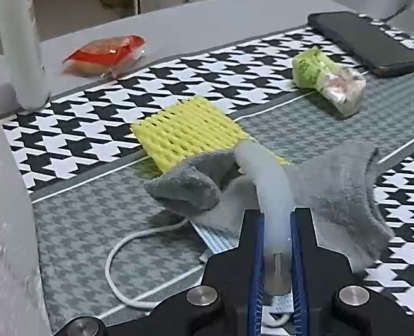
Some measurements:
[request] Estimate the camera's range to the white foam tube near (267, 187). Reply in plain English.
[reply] I'd say 13.9 cm.
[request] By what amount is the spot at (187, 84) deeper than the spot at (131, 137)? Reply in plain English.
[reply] Around 5.6 cm deeper.
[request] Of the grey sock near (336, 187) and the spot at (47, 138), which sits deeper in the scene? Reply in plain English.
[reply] I think the spot at (47, 138).
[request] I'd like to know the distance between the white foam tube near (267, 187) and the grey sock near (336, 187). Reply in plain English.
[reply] Approximately 6.6 cm.
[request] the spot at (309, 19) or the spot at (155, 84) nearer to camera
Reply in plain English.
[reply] The spot at (155, 84) is nearer the lens.
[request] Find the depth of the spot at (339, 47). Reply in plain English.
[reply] About 42.6 cm.
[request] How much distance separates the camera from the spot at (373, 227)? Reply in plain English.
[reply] Around 17.5 cm.
